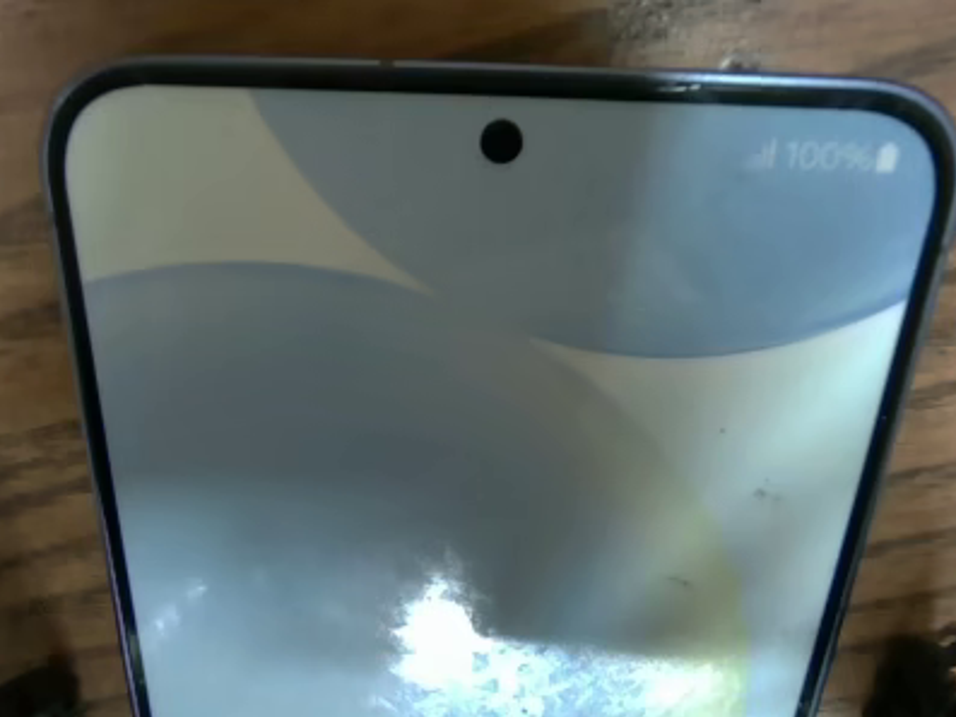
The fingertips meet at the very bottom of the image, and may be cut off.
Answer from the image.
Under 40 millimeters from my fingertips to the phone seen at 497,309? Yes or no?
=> No.
